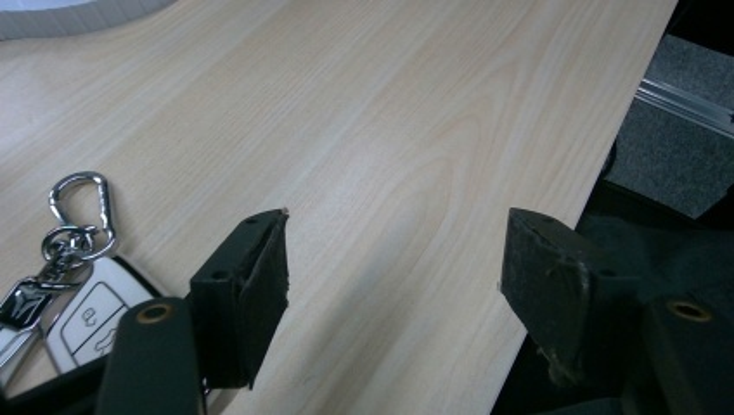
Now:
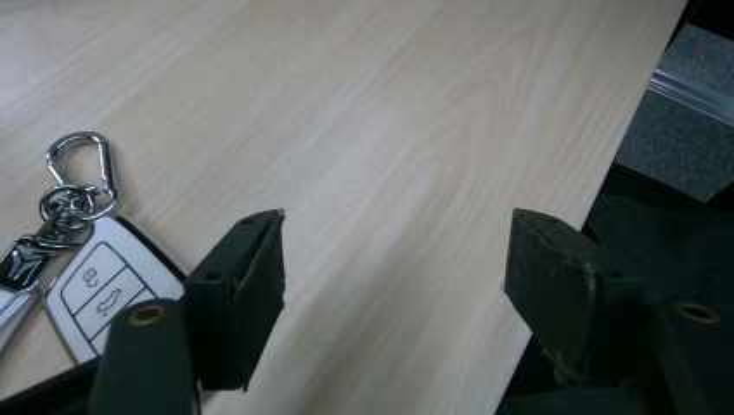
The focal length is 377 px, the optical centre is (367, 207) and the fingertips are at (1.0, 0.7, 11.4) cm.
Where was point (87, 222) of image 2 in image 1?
[86, 261]
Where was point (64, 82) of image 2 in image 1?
[67, 123]
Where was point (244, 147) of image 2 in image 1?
[237, 184]
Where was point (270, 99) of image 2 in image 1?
[263, 136]
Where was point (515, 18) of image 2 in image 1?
[497, 52]
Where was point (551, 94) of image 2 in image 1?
[532, 127]
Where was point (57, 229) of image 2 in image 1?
[59, 267]
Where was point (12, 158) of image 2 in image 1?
[17, 197]
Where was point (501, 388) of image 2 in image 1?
out of view
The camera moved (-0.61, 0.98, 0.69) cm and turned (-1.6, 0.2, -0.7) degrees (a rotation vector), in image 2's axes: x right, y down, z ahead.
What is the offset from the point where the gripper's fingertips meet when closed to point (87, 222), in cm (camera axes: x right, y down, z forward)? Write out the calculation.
In image 1: (86, 261)
Lens distortion: small
Without the rotation = (86, 261) rotated by (1.6, -0.2, 0.7) degrees = (84, 247)
Shift in y = 247 - 222 = 25 px
Pixels from centre = 247 - 207 = 40 px
Depth = (focal length · move down - pixels from centre · move ahead) / shift = (377 · 0.98 - 40 · 0.69) / 25 = (369.46 - 27.6) / 25 = 341.86 / 25 = 13.7 cm
Right of the camera = (x - centre x) · depth / focal length = (87 - 367) · 13.7 / 377 = -10.2 cm
Down from the camera = (y - centre y) · depth / focal length = (222 - 207) · 13.7 / 377 = 0.5 cm
From the fingertips = (right, down, depth) - fingertips = (-10.2, 0.5, 13.7) - (1.0, 0.7, 11.4) = (-11.2, -0.2, 2.3) cm
If I closed now, would that point be between the fingertips? no
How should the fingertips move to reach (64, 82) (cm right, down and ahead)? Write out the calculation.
In image 1: (67, 123)
Lens distortion: small
Without the rotation = (67, 123) rotated by (1.6, -0.2, 0.7) degrees = (64, 108)
Shift in y = 108 - 82 = 26 px
Pixels from centre = 108 - 207 = -99 px
Depth = (focal length · move down - pixels from centre · move ahead) / shift = (377 · 0.98 - (-99) · 0.69) / 26 = (369.46 - (-68.31)) / 26 = 437.77 / 26 = 16.8 cm
Right of the camera ≈ -13.6 cm
Down from the camera ≈ -5.7 cm
From the fingertips = (right, down, depth) - fingertips = (-13.6, -5.7, 16.8) - (1.0, 0.7, 11.4) = (-14.6, -6.4, 5.4) cm
If I closed now, would that point be between the fingertips? no
